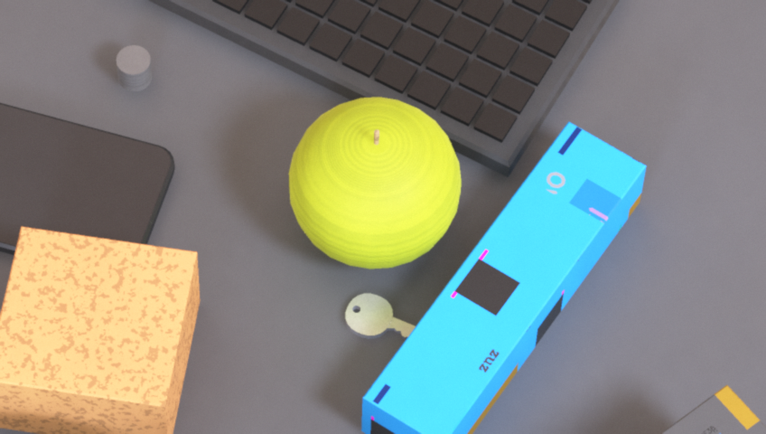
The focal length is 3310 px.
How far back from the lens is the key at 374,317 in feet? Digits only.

5.3

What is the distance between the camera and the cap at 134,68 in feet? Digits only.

5.5

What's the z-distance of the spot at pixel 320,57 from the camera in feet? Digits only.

5.5

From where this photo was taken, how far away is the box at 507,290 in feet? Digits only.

5.2

